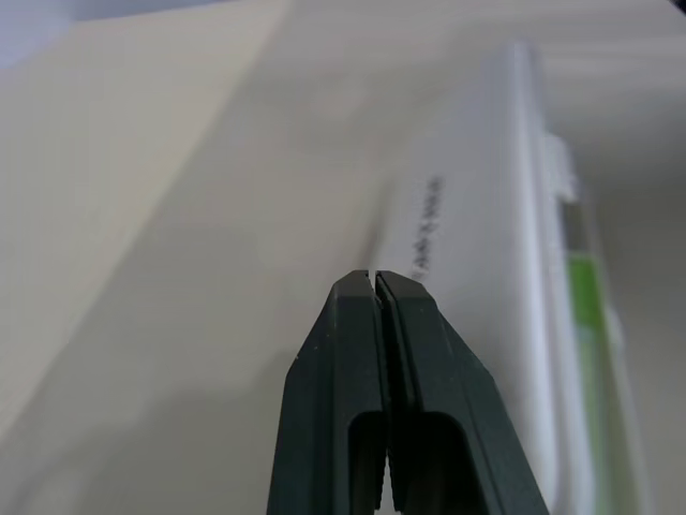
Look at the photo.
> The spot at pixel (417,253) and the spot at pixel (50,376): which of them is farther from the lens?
spot at pixel (50,376)
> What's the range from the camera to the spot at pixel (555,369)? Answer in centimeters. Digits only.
8.6
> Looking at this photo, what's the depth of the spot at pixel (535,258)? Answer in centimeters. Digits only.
10.3
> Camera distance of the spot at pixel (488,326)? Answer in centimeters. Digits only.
9.8
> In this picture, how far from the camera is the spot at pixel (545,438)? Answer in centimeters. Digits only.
7.9
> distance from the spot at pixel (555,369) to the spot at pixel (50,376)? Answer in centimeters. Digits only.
21.8
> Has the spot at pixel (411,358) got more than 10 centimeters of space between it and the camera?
no
